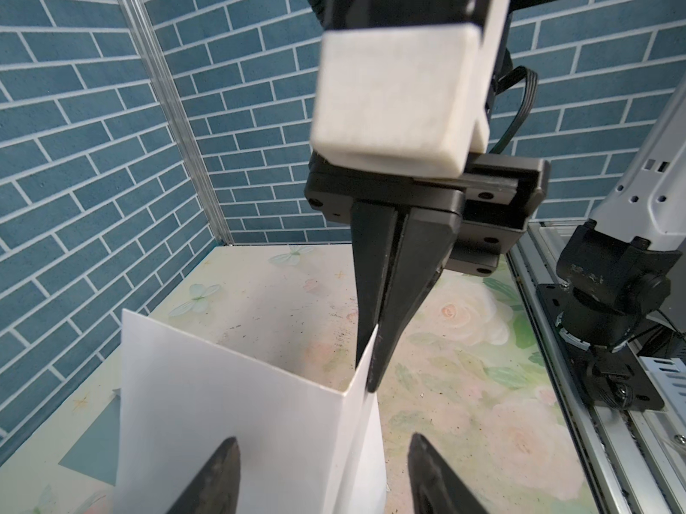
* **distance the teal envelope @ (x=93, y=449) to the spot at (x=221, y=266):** 41.5 centimeters.
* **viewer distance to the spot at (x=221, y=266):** 70.4 centimeters.
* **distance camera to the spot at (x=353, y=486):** 13.3 centimeters.
